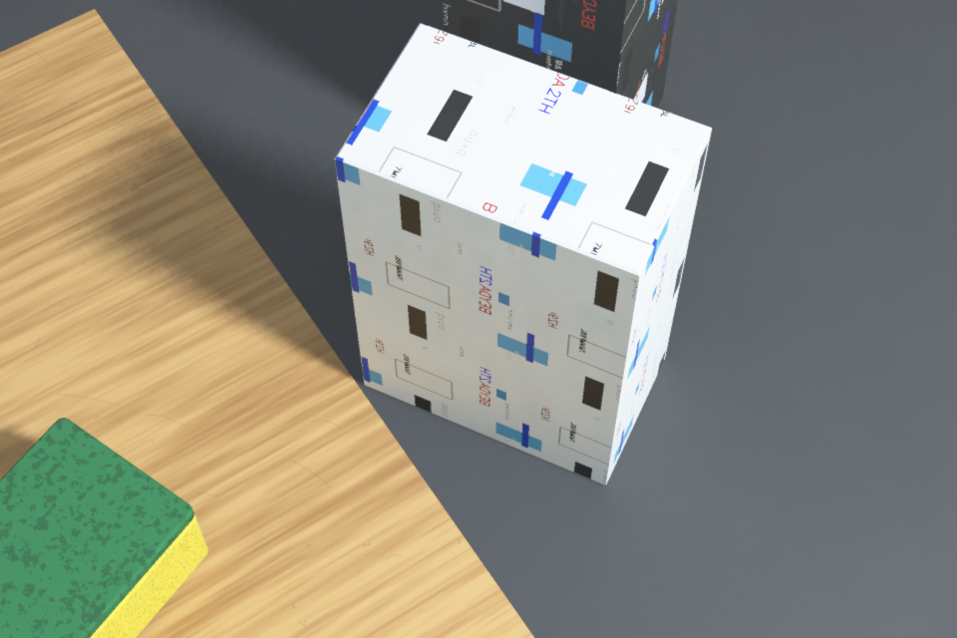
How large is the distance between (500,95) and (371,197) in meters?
0.053

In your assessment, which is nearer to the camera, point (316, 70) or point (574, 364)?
point (574, 364)

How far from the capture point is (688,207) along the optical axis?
20.76 inches

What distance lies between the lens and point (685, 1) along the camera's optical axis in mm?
732

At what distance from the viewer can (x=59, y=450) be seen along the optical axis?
573 mm

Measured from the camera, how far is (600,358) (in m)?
0.531

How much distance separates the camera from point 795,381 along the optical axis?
2.074 feet

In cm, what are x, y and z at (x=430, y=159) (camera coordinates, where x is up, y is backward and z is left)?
(5.0, -50.0, 1.5)

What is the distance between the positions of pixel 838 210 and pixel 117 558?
1.073 ft

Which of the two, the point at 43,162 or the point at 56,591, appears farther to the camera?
the point at 43,162

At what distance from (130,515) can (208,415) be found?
0.073 m

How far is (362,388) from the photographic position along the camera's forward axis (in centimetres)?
63.1

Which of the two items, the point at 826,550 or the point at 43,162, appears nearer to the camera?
the point at 826,550

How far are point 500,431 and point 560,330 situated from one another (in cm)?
9.4

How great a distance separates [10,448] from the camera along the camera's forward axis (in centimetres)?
61.7

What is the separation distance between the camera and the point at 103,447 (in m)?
0.574

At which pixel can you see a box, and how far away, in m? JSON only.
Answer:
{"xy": [516, 246], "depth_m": 0.497}

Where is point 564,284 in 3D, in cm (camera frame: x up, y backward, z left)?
(1.1, -50.2, -2.7)
